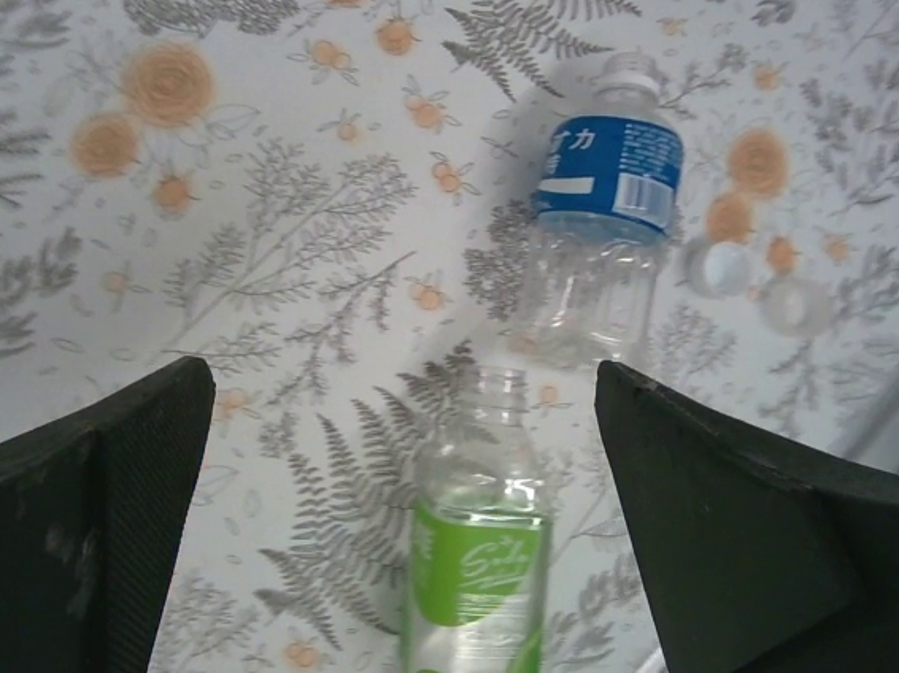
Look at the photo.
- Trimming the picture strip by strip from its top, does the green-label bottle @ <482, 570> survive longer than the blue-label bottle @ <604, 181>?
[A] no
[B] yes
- [B]
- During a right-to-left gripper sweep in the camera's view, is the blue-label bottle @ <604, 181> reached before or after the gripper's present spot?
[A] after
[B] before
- [B]
